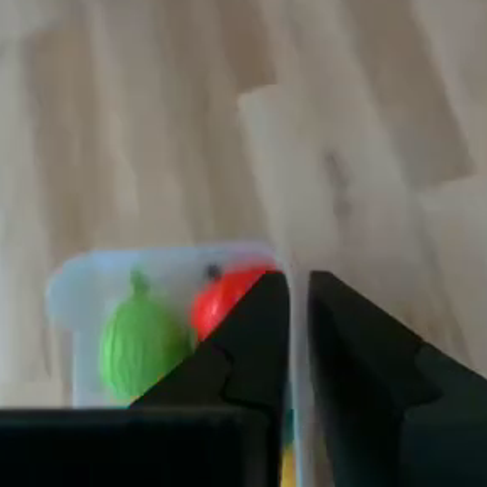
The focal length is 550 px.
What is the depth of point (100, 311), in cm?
39.1
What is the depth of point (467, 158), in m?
0.340
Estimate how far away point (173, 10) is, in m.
0.422
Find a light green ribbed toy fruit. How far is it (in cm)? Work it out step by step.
Pixel: (144, 337)
Edges: (100, 362), (166, 310)
Size in the image = √((166 - 100)² + (362 - 310)²) = 84 px
True size ≈ 5.0 cm
Distance = focal length · true size / size in the image = 550 · 5.0 / 84 = 32.7 cm
